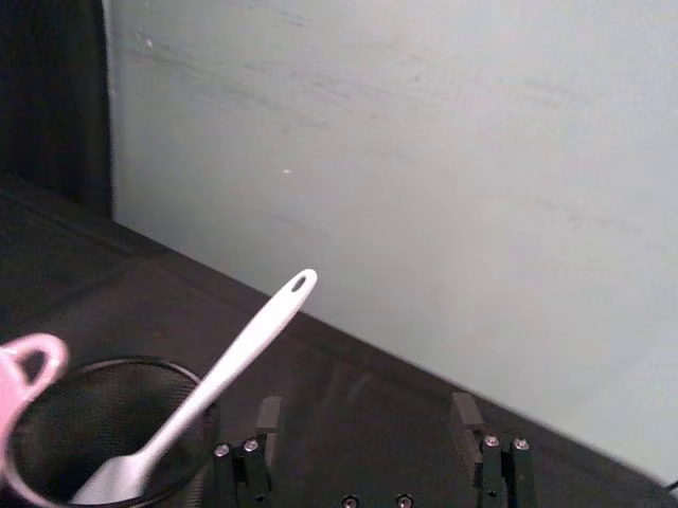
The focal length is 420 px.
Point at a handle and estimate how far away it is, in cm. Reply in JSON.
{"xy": [273, 316], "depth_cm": 21.8}
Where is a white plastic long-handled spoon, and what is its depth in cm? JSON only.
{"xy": [121, 478], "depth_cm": 20.4}
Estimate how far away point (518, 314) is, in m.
0.704
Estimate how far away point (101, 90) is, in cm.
79.8
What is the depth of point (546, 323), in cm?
69.3
